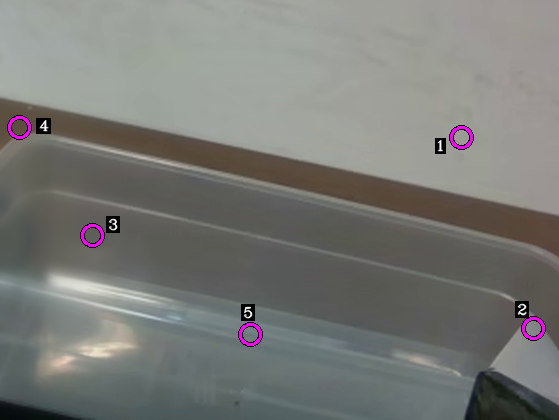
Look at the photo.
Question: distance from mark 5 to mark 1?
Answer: I'd say 47.3 centimeters.

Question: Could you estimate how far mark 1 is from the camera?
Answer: Mark 1 sits about 62.1 centimeters away.

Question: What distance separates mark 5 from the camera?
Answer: About 20.7 centimeters from the camera.

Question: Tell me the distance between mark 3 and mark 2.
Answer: They're about 25.3 centimeters apart.

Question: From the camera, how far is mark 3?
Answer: That's 32.4 centimeters.

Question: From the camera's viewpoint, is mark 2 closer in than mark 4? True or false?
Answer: true

